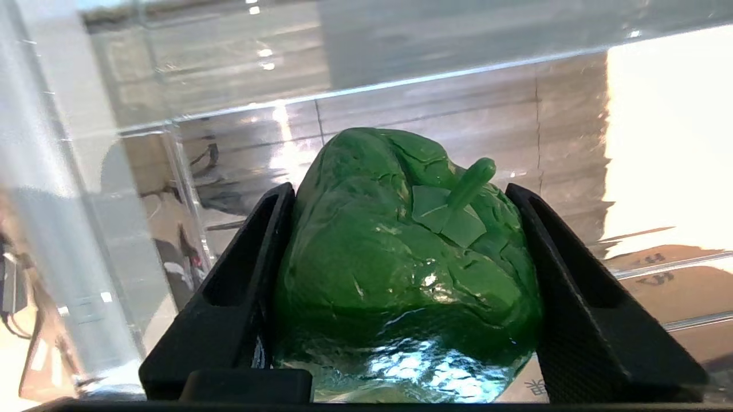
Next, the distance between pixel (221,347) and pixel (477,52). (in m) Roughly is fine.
In the real scene, pixel (221,347) and pixel (477,52) are separated by 0.23 m, point to point.
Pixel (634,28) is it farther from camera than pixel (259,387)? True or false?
True
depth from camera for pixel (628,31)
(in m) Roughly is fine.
From the viewpoint of this photo, pixel (628,31) is 0.24 m away.
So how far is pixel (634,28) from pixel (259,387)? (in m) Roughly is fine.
Measured in 3D, the distance from pixel (634,28) to pixel (259,387) is 0.30 m.
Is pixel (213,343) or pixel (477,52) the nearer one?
Of the two, pixel (213,343) and pixel (477,52), the one nearest the camera is pixel (213,343).
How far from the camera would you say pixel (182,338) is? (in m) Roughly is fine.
In camera coordinates, pixel (182,338) has a depth of 0.07 m.
